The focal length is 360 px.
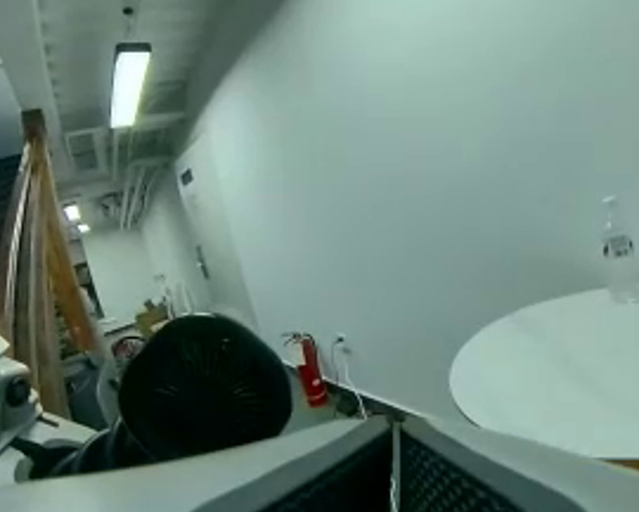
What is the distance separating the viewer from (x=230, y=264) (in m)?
3.10

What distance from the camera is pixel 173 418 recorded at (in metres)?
0.14

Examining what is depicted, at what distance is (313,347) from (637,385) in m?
1.96

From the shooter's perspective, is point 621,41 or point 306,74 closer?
point 621,41

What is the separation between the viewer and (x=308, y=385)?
2200 mm

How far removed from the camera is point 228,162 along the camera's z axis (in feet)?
8.47

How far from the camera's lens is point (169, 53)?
2494 mm

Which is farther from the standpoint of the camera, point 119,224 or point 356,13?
point 119,224

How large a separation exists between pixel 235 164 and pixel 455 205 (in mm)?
1793

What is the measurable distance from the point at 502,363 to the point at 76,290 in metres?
2.78

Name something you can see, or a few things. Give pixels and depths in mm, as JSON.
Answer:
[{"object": "dryer", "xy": [204, 385], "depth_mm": 146}]

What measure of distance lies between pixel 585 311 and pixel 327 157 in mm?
1219

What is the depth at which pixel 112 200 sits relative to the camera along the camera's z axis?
4697mm

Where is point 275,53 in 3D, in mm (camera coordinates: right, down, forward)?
(-253, -1019, 1710)

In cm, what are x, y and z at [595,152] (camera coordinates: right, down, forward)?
(63.4, -24.5, 66.5)

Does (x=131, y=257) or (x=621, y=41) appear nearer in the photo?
(x=621, y=41)

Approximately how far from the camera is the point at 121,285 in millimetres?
5021

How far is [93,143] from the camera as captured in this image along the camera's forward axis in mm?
3296
